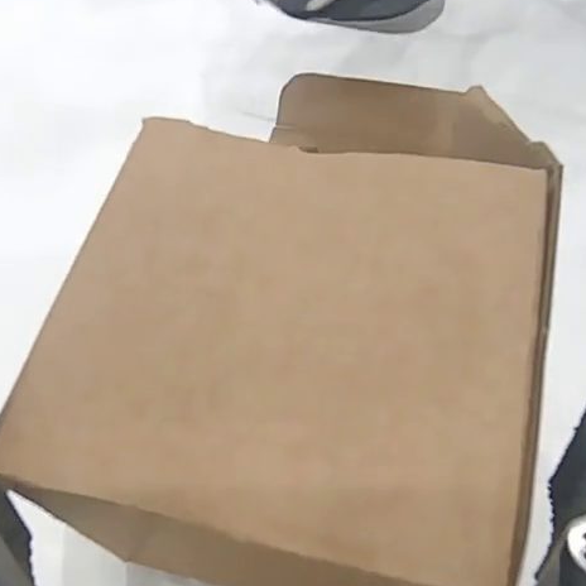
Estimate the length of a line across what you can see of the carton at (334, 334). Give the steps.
Physical size ~ 8.0 cm
Opposite edges: (72, 267), (540, 387)
Size in the image = sqrt((540 - 72)**2 + (387 - 267)**2) = 483 px
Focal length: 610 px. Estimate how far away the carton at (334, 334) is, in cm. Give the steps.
Depth = focal length * physical size / size in the image = 610 * 8.0 / 483 = 10.1 cm
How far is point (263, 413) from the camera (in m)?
0.090
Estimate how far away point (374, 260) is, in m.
0.102
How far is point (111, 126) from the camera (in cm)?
24.4
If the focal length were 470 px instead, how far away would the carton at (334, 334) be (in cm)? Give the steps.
Depth = focal length * physical size / size in the image = 470 * 8.0 / 483 = 7.8 cm
